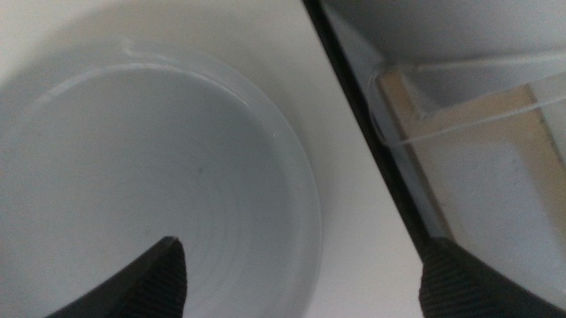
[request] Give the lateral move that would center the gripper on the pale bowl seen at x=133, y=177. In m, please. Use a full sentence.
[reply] Laterally, the pale bowl seen at x=133, y=177 lies away from the gripper tips by 0.084 m to the left.
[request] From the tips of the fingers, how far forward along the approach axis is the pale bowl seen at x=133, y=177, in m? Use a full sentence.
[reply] The along-axis distance from the fingertips to the pale bowl seen at x=133, y=177 works out to 0.088 m.
